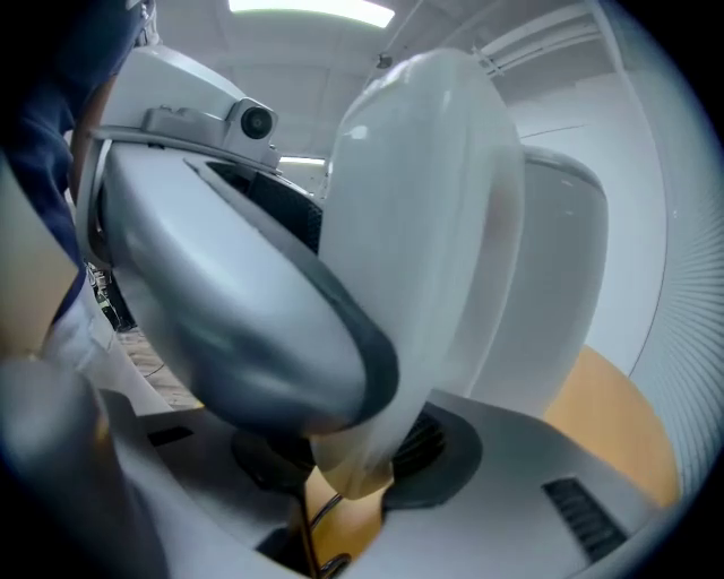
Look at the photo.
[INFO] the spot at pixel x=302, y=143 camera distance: 2813 millimeters
